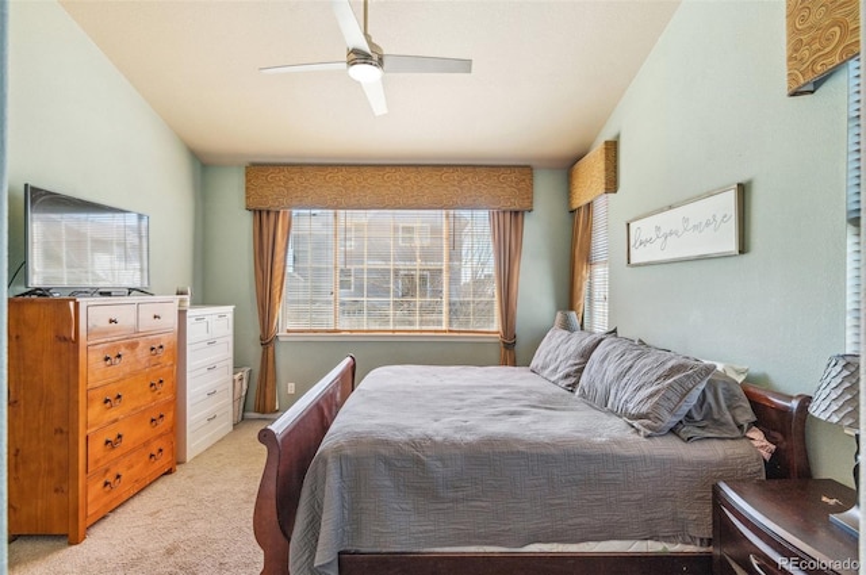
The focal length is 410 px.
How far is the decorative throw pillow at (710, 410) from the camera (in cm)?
170.2
